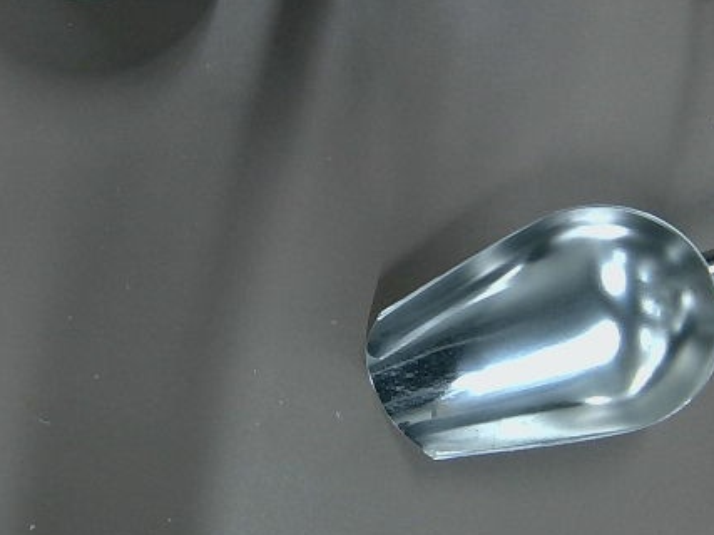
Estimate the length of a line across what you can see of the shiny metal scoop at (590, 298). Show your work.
Real span ≈ 10.1 cm
Edges: (574, 209), (615, 434)
Span in the image = √((615 - 574)² + (434 - 209)²) = 229 px
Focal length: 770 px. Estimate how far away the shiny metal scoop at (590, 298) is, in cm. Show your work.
Depth = focal length · real span / span in the image = 770 · 10.1 / 229 = 34.0 cm
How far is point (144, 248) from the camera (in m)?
0.37
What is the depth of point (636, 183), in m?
0.37
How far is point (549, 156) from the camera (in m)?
0.37
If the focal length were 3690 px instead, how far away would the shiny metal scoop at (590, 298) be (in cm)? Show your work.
Depth = focal length · real span / span in the image = 3690 · 10.1 / 229 = 162.7 cm
